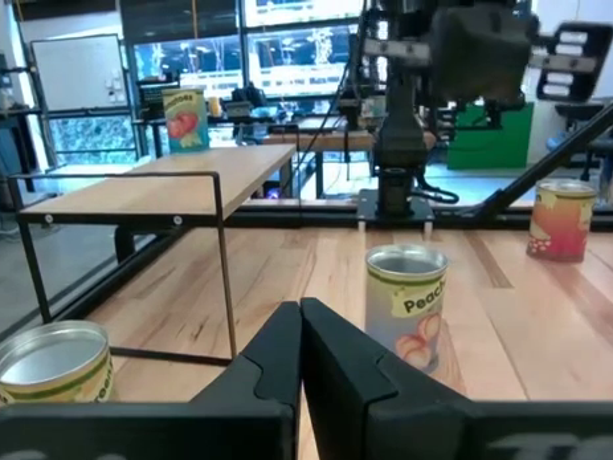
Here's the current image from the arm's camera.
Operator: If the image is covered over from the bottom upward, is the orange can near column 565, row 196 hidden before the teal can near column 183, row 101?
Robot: yes
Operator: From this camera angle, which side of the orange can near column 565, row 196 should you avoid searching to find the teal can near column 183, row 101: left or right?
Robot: right
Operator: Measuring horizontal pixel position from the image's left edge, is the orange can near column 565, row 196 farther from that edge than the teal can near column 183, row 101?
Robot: yes
